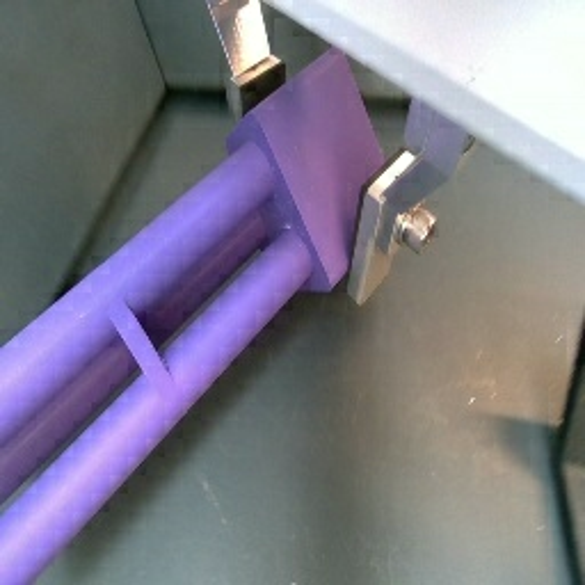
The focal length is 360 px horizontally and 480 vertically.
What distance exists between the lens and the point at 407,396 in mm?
136

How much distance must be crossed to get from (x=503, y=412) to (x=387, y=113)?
14.4 centimetres

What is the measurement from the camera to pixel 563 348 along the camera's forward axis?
14.1cm

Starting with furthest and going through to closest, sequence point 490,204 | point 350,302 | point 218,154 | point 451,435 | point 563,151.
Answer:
point 218,154, point 490,204, point 350,302, point 451,435, point 563,151

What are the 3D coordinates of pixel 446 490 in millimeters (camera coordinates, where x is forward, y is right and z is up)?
(121, 55, -50)

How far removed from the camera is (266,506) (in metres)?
0.122

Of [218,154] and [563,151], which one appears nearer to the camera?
[563,151]

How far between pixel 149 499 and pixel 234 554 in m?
0.034

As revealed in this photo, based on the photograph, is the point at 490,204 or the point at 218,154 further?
the point at 218,154

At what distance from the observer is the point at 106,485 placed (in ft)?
0.355

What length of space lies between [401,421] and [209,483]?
7.2 centimetres

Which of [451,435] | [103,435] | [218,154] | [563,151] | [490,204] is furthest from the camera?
[218,154]

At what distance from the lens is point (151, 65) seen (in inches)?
8.97

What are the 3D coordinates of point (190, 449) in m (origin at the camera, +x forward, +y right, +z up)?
(0.133, -0.035, -0.043)

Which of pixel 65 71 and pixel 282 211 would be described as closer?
pixel 282 211

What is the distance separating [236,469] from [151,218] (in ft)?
0.372

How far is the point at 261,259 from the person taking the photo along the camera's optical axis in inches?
5.31

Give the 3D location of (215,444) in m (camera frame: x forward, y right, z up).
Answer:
(0.133, -0.026, -0.042)

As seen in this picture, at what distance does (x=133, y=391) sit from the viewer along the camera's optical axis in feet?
0.372

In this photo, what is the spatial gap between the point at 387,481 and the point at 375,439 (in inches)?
0.44

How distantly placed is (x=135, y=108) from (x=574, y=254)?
0.237 metres

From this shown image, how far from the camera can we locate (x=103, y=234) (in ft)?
0.617

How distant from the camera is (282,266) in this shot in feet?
0.436
